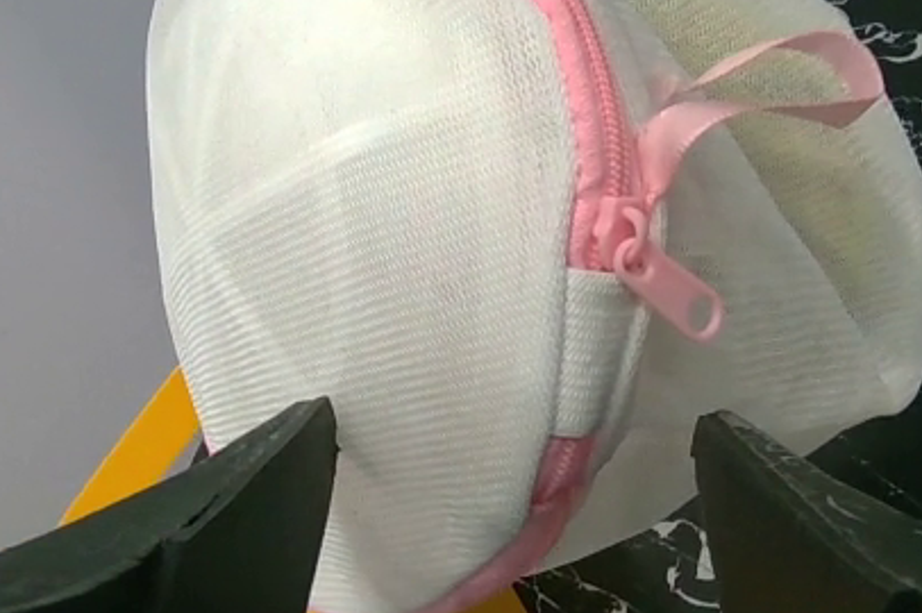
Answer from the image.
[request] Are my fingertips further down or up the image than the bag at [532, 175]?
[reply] In the image, the fingertips appear further down.
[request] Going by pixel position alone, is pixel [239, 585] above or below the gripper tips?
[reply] In the photo, pixel [239, 585] is below the gripper tips.
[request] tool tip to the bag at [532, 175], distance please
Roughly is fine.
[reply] The bag at [532, 175] is 2 inches away.
